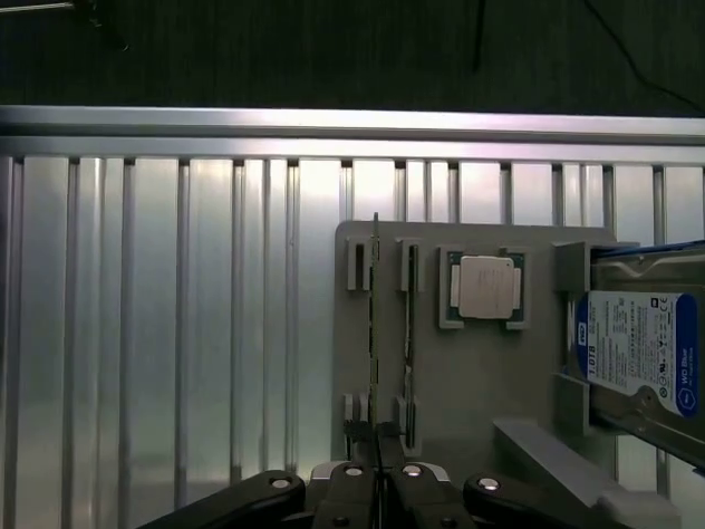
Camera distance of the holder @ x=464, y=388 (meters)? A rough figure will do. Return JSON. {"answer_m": 0.31}
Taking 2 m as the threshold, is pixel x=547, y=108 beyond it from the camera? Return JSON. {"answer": false}
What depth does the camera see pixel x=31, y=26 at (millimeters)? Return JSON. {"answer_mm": 1171}
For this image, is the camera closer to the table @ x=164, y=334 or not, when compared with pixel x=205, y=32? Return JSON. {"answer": true}
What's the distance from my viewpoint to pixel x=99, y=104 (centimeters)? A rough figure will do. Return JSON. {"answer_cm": 116}
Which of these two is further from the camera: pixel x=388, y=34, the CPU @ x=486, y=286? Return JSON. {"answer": "pixel x=388, y=34"}
